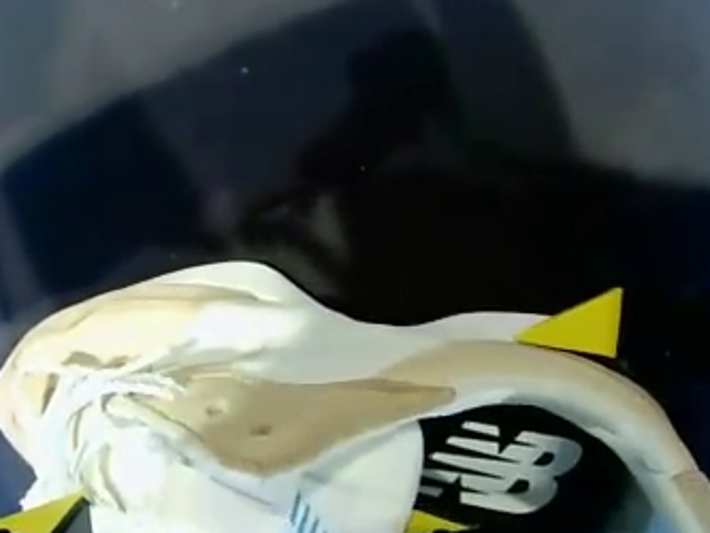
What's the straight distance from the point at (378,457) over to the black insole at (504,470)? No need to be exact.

0.07 m.

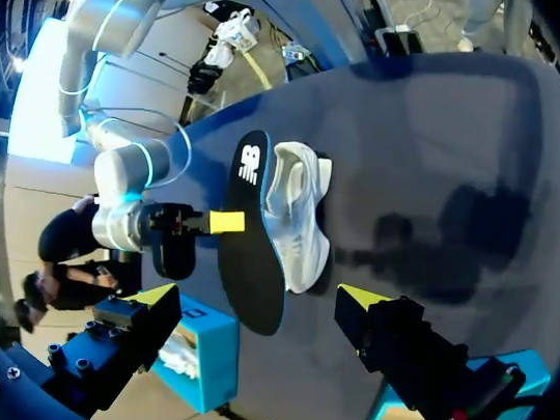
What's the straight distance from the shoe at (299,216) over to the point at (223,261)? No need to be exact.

0.16 m.

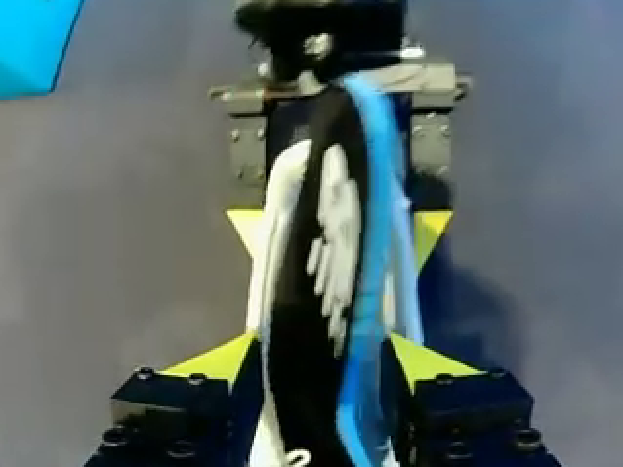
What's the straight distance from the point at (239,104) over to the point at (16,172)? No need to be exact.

0.27 m.

